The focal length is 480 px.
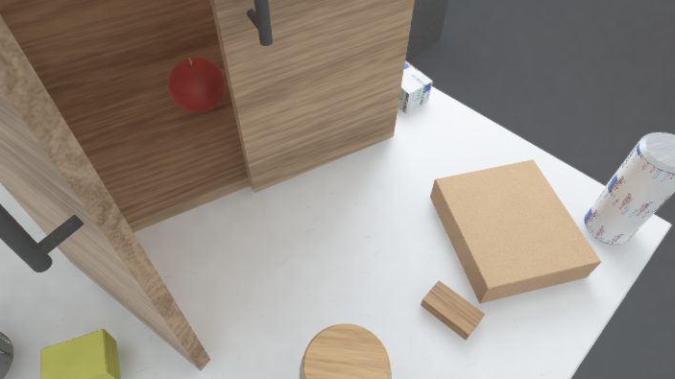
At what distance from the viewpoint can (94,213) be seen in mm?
249

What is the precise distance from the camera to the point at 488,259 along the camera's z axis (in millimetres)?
499

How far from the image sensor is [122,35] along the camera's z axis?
66.0 centimetres

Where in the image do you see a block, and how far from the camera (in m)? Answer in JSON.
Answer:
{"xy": [79, 367], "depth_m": 0.426}

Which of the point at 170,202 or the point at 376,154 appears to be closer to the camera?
the point at 170,202

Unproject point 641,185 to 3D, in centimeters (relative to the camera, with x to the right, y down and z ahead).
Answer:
(29.7, -0.4, 47.6)

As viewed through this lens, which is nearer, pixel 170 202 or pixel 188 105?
pixel 170 202

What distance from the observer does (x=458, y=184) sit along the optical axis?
55.8 centimetres

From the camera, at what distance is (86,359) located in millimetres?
431

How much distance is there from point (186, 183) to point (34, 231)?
182mm

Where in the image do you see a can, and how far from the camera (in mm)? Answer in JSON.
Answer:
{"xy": [640, 186], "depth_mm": 477}

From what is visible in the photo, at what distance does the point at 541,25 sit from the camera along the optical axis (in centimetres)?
229.0

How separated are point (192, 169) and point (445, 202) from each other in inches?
12.10

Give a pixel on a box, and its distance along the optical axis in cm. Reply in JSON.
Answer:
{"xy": [511, 230], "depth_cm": 52.1}

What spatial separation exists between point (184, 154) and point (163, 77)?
0.16 meters

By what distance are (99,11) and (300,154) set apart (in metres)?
0.33

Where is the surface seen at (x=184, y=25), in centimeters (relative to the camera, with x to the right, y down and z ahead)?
(-22.1, -23.7, 69.5)

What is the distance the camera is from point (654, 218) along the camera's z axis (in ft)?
1.90

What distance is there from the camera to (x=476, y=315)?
484 millimetres

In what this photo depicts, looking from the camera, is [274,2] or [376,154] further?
[376,154]
